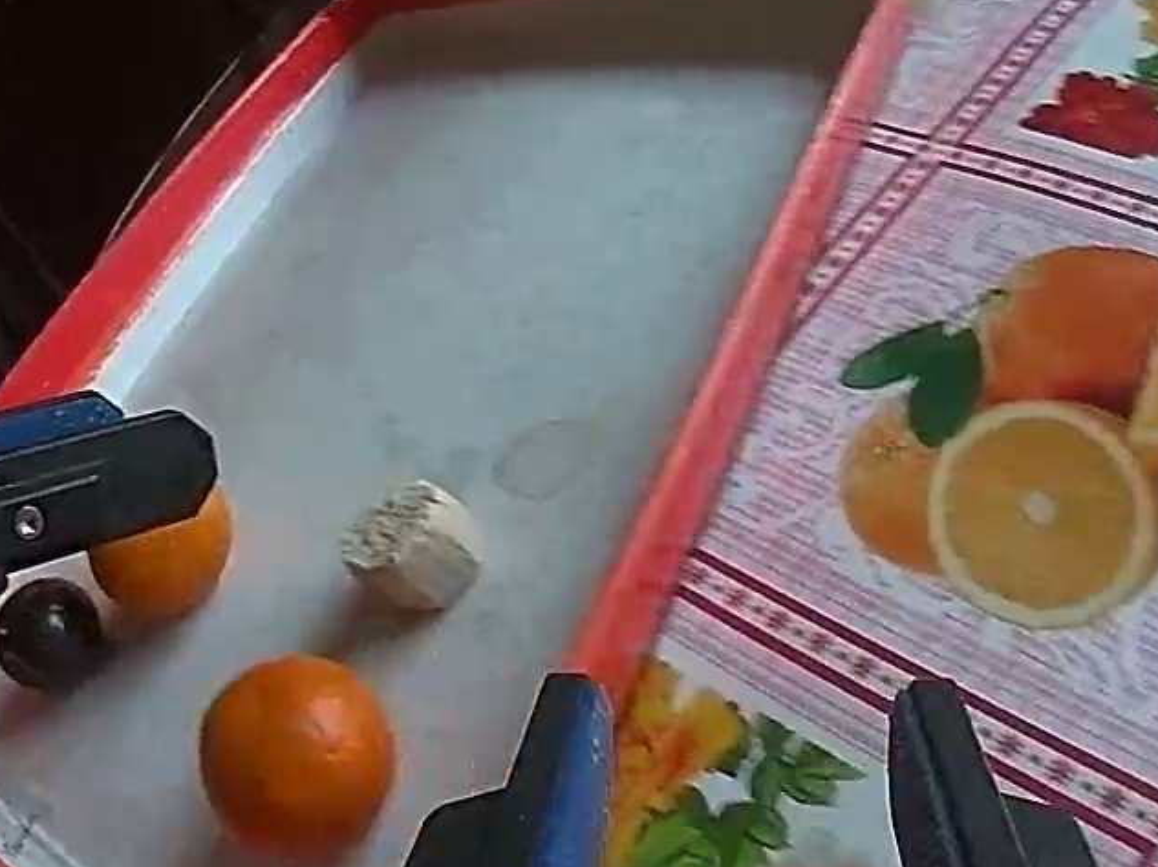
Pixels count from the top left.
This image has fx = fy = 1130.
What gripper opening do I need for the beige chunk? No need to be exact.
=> 1 inch
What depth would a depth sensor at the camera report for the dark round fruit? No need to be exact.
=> 8 inches
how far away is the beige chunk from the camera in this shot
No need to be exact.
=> 8 inches
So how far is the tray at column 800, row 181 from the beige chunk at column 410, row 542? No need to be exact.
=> 4 inches
